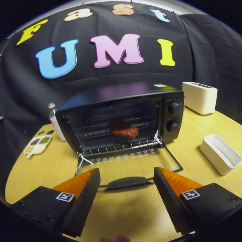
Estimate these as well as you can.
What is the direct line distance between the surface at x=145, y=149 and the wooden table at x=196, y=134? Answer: 20.5 centimeters
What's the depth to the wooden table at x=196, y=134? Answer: 32.6 centimeters
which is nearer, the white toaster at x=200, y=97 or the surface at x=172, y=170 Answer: the surface at x=172, y=170
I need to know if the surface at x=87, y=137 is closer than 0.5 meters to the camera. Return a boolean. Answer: true
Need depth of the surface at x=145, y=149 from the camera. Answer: 29.8 centimeters
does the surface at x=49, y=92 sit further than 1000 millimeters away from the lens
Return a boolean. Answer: false
